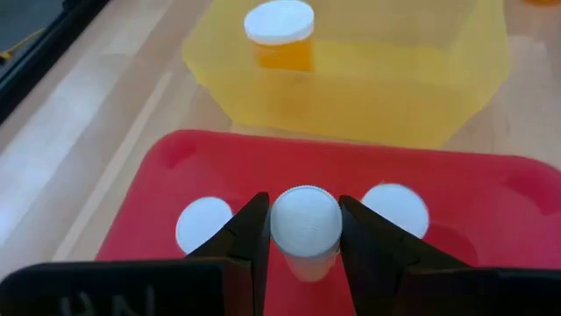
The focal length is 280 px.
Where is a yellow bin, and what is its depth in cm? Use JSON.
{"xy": [412, 61], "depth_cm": 23.5}
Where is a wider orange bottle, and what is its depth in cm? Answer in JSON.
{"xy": [279, 21], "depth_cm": 18.0}
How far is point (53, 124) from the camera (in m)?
0.27
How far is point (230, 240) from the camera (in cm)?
7.0
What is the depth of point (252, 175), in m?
0.16
